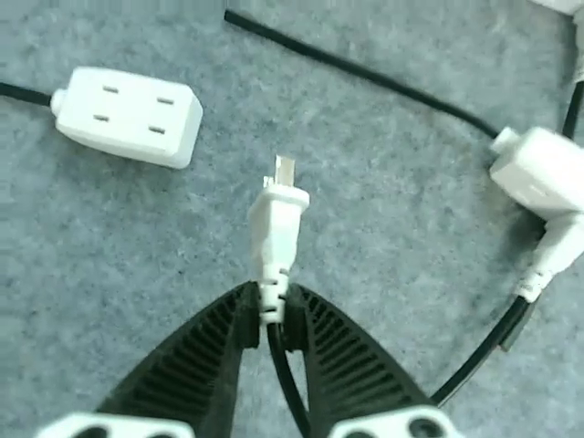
### How much distance separates the camera from the outlet socket at [127, 113] (metres)? Roughly is fine. Answer in a sentence.
From the viewpoint of this photo, the outlet socket at [127, 113] is 0.15 metres away.

### What distance separates pixel [535, 415] from the camera (metres)? Roughly is fine. Tell me briefly.
The camera's distance to pixel [535, 415] comes out to 0.17 metres.

### Estimate the distance between the camera and pixel [26, 126]. Measure in metres. Roughly is fine. Tell me briefly.
The image puts pixel [26, 126] at a depth of 0.17 metres.

### How much distance lies between the outlet socket at [127, 113] and pixel [402, 271], point to point (metres)? Roughly is fine. Answer in a sentence.
Measured in 3D, the distance from the outlet socket at [127, 113] to pixel [402, 271] is 0.13 metres.

### Pixel [535, 415] to pixel [139, 242], how far (metres)? Roughly is fine. Answer in a sentence.
Taking depth into account, pixel [535, 415] and pixel [139, 242] are 0.18 metres apart.

### Is the camera more than 0.11 metres away from pixel [139, 242]? (Y/N)
Y

### How far do you reckon pixel [238, 172] is from pixel [26, 126] (metres)? Roughly is fine. Answer in a sentence.
In the real scene, pixel [238, 172] and pixel [26, 126] are separated by 0.09 metres, point to point.

